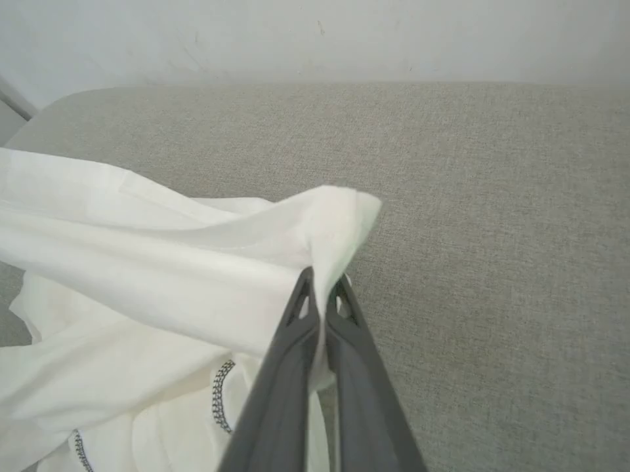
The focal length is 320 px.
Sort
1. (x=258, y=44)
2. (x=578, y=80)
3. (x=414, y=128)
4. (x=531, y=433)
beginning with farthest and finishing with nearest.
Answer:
(x=258, y=44)
(x=578, y=80)
(x=414, y=128)
(x=531, y=433)

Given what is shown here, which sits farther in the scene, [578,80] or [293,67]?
[293,67]

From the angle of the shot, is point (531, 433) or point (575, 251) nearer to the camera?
point (531, 433)

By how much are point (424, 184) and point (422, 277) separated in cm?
7.8

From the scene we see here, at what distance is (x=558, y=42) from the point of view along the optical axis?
1.146 feet

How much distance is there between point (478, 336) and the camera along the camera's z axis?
0.18 m

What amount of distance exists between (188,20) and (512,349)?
0.58 metres

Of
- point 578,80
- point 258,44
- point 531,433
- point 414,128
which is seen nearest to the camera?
point 531,433

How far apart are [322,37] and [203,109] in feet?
0.64

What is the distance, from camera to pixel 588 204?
0.20 meters

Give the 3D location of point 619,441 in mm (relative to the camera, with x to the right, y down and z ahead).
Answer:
(141, 96, 139)

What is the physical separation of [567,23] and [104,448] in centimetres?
55.6

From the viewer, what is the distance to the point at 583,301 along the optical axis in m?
0.17

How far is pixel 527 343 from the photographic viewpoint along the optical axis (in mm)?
168

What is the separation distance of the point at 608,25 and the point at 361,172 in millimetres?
331

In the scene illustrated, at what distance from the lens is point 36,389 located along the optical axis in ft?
0.65

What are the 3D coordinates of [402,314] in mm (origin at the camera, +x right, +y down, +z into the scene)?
(52, 47, 193)

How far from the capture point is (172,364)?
19.2 centimetres

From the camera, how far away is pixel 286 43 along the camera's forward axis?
0.46 meters

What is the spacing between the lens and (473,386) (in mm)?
165

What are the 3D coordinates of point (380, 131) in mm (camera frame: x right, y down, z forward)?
(60, -95, 291)

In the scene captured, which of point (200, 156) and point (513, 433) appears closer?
point (513, 433)

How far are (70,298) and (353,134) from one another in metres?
0.26
